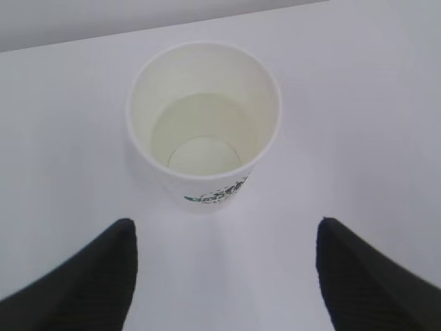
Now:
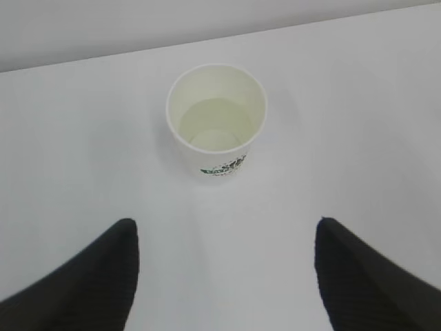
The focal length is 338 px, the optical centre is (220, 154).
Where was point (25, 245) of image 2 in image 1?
out of view
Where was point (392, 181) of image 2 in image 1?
[438, 202]
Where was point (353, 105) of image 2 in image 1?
[380, 103]
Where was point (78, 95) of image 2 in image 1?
[28, 96]
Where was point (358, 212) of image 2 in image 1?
[398, 246]
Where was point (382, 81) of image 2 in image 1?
[414, 73]
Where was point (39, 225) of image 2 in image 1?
out of view
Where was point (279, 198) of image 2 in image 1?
[292, 228]
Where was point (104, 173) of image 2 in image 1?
[57, 199]
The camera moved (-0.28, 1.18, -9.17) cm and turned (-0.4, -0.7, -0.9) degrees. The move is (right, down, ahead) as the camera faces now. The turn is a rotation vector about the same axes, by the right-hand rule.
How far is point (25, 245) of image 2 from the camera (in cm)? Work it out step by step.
In image 1: out of view, so can't triangulate
Estimated depth ≈ 33.7 cm
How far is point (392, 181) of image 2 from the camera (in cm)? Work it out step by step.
In image 1: (438, 202)
Lens distortion: small
Without the rotation = (438, 202) rotated by (0.4, 0.7, 0.9) degrees = (443, 203)
Shift in x = 443 - 392 = 51 px
Pixels from centre = 443 - 220 = 223 px
Depth = (focal length · move right - pixels from centre · move ahead) / shift = (338 · (-0.28) - 223 · (-9.17)) / 51 = (-94.64 - (-2044.91)) / 51 = 1950.27 / 51 = 38.2 cm
